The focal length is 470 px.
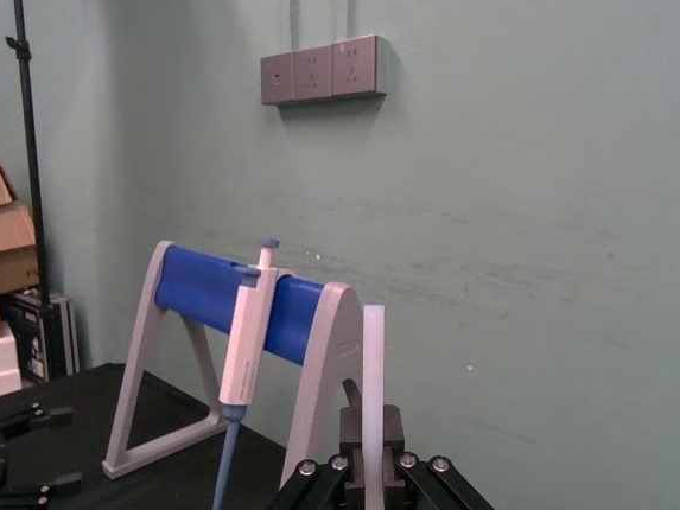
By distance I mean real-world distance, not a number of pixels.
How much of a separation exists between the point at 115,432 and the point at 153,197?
31.52 inches

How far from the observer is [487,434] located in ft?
2.389

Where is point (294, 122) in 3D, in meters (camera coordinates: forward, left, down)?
(0.888, 0.086, -0.252)

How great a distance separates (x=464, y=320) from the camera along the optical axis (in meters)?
0.726

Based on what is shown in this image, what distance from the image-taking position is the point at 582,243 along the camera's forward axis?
2.000ft

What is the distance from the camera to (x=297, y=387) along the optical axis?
96.2cm

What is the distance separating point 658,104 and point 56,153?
5.525 ft

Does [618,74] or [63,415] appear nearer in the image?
[63,415]

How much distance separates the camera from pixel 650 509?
60.0 cm

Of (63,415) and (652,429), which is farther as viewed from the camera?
(652,429)

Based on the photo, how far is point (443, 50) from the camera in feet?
2.269

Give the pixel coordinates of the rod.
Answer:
(373, 375)

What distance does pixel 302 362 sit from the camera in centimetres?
38.8

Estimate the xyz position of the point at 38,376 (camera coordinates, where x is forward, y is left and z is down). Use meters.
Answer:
(1.557, 1.009, 0.408)

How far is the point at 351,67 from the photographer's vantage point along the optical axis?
0.751 meters

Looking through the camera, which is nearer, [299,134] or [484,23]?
[484,23]

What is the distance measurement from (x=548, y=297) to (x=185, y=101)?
0.892 m

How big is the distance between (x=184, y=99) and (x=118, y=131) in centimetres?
32.5
